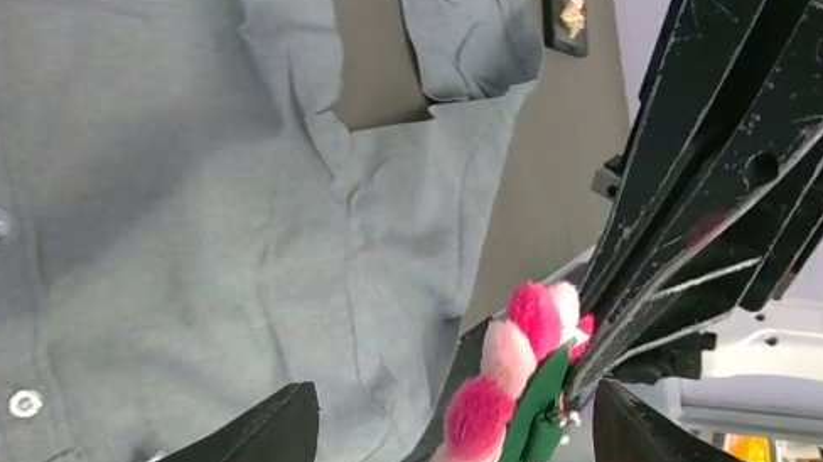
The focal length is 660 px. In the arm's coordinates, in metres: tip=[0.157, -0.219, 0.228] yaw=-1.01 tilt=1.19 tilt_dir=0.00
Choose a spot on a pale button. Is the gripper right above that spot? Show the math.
Pale button: pixel (27, 403)
Going straight down, the gripper lands at: (451, 397)
Gap right in the picture ≈ -0.012 m
Gap up in the picture ≈ -0.014 m
Picture right, in the arm's axes = (cos(yaw), sin(yaw)) = (cos(-1.01), sin(-1.01)) = (0.532, -0.847)
Picture up, in the arm's axes = (-sin(yaw), cos(yaw)) = (0.847, 0.532)
Move = gap right × picture right + gap up × picture up = -0.012 × (0.532, -0.847) + (-0.014) × (0.847, 0.532) = (-0.018, 0.003) m
Target = tip + move = (0.157, -0.219) + (-0.018, 0.003) = (0.139, -0.216) m
Distance to move = √((-0.018)² + 0.003²) = 0.018 m
Lined up (within 0.02 m)? 0.018 < 0.02, so yes
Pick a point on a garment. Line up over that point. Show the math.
Garment: pixel (152, 236)
Going straight down, the gripper lands at: (451, 397)
Gap right in the picture ≈ 0.030 m (measured parallel to the ground, though from here the point appears left of the landing spot)
Gap up in the picture ≈ 0.059 m
Picture right, in the arm's axes = (cos(yaw), sin(yaw)) = (cos(-1.01), sin(-1.01)) = (0.532, -0.847)
Picture up, in the arm's axes = (-sin(yaw), cos(yaw)) = (0.847, 0.532)
Move = gap right × picture right + gap up × picture up = 0.030 × (0.532, -0.847) + 0.059 × (0.847, 0.532) = (0.066, 0.006) m
Target = tip + move = (0.157, -0.219) + (0.066, 0.006) = (0.223, -0.213) m
Distance to move = √(0.066² + 0.006²) = 0.066 m
Lined up before moving (within 0.02 m)? 0.066 ≥ 0.02, so no
